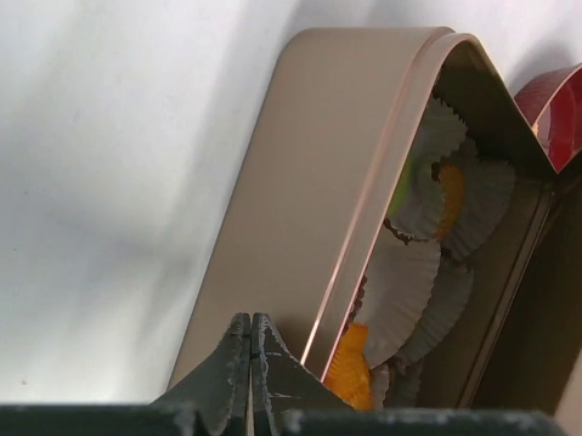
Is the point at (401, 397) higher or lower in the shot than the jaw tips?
In the shot, the point at (401, 397) appears lower than the jaw tips.
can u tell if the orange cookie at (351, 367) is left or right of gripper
Right!
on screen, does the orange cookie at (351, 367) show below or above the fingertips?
The orange cookie at (351, 367) appears below the fingertips in the camera image.
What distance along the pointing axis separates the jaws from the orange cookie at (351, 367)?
Estimated 28 mm.
